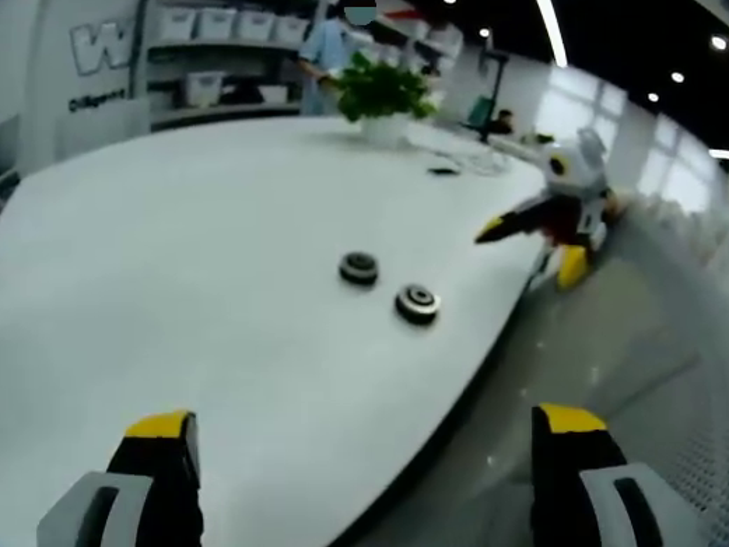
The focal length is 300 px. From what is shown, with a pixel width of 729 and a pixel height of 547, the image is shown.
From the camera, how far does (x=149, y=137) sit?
0.746 meters

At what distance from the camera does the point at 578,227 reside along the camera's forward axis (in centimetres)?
25.8

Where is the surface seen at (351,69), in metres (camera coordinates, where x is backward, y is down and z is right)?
(-0.795, -0.658, -0.037)

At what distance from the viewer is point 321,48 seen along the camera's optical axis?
1425mm

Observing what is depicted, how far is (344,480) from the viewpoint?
0.152 m

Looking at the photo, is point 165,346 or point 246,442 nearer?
point 246,442

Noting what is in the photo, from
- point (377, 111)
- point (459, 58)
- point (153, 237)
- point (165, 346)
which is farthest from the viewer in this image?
point (459, 58)

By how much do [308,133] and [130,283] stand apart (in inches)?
33.36

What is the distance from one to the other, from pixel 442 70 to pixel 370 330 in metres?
4.533

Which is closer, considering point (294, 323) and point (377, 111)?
point (294, 323)

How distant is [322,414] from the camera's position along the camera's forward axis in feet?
0.619

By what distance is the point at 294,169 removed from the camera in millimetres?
578

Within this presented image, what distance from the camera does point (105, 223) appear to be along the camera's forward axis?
31.5 centimetres

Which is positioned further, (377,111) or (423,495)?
(377,111)

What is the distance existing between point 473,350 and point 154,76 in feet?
9.441

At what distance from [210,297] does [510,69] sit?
5.158 meters

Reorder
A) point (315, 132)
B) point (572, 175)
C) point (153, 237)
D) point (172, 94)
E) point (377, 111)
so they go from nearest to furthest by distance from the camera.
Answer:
point (572, 175) → point (153, 237) → point (377, 111) → point (315, 132) → point (172, 94)

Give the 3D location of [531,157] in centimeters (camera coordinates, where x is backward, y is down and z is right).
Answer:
(-280.5, -131.2, 189.0)

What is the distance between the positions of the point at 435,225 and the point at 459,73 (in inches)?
183.45

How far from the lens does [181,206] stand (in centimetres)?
38.3

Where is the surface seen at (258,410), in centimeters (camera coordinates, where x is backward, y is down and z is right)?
(-18.0, 9.4, -7.3)

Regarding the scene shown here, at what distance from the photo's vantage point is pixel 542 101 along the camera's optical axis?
11.070 feet

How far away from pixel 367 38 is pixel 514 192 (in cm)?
147.6
